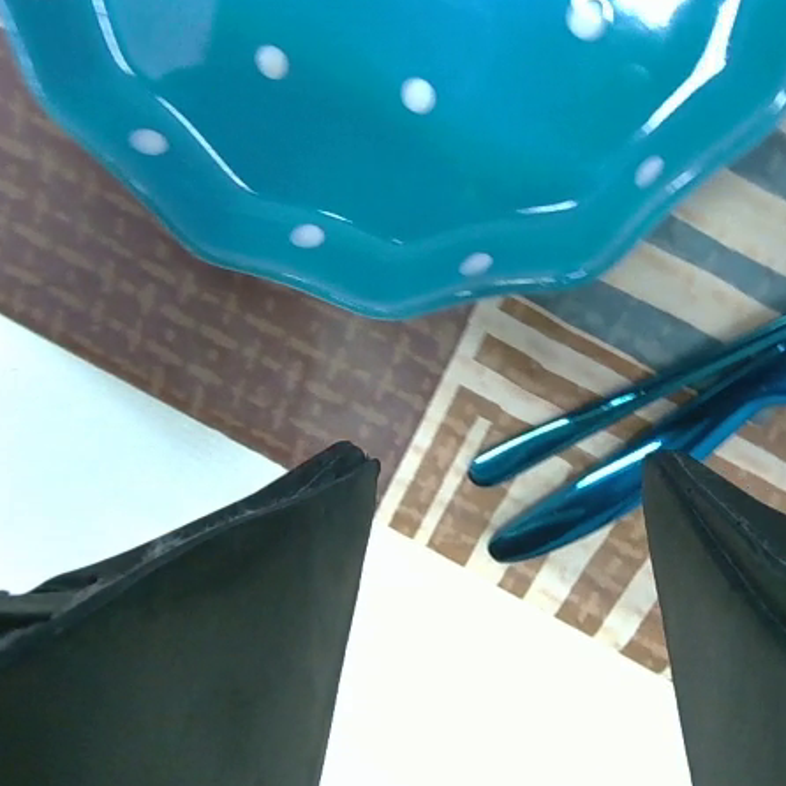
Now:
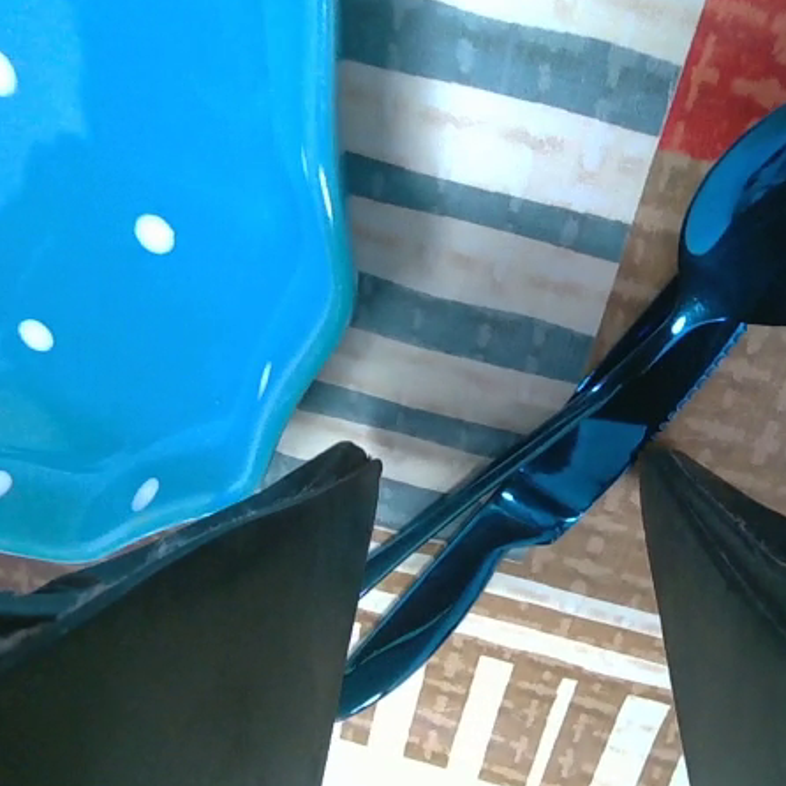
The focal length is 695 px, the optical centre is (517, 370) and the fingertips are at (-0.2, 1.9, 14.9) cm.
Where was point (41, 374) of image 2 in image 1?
[410, 133]
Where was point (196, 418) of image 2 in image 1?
[538, 210]
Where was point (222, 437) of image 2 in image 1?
[570, 231]
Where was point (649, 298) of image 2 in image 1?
out of view
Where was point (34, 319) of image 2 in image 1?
[424, 80]
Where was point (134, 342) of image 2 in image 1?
[515, 122]
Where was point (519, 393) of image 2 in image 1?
out of view
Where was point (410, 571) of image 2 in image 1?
[648, 418]
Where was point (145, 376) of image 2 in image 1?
[508, 157]
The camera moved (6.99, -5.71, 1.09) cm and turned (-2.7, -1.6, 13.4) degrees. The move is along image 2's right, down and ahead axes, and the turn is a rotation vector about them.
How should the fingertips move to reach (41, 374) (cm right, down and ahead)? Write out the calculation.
Same point in image 1: (410, 133)
Lens distortion: small
With the camera's turn undone = (410, 133) rotated by (2.7, 1.6, -13.4) degrees = (372, 127)
Shift in x = 372 - 41 = 331 px
Pixels from centre = 372 - 517 = -145 px
Depth = (focal length * move right - pixels from centre * move ahead) / shift = (695 * 6.99 - (-145) * 1.09) / 331 = (4858.05 - (-158.05)) / 331 = 5016.1 / 331 = 15.2 cm
Right of the camera: about -10.6 cm
Down from the camera: about 0.1 cm
From the fingertips = (right, down, depth) - fingertips = (-10.6, 0.1, 15.2) - (-0.2, 1.9, 14.9) = (-10.4, -1.8, 0.3) cm
Between the fingers? no
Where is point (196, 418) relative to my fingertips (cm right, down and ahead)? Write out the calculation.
Same point in image 1: (538, 210)
Lens distortion: small
With the camera's turn undone = (538, 210) rotated by (2.7, 1.6, -13.4) degrees = (516, 173)
Shift in x = 516 - 196 = 320 px
Pixels from centre = 516 - 517 = -1 px
Depth = (focal length * move right - pixels from centre * move ahead) / shift = (695 * 6.99 - (-1) * 1.09) / 320 = (4858.05 - (-1.09)) / 320 = 4859.14 / 320 = 15.2 cm
Right of the camera = (x - centre x) * depth / focal length = (196 - 517) * 15.2 / 695 = -7.0 cm
Down from the camera = (y - centre y) * depth / focal length = (418 - 370) * 15.2 / 695 = 1.0 cm
From the fingertips = (right, down, depth) - fingertips = (-7.0, 1.0, 15.2) - (-0.2, 1.9, 14.9) = (-6.8, -0.9, 0.3) cm
Between the fingers? no
